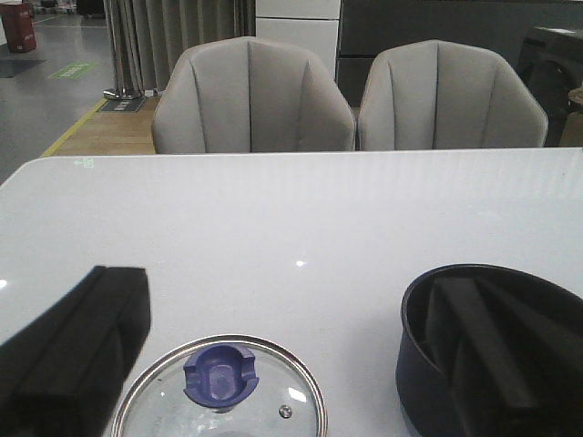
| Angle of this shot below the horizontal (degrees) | 30 |
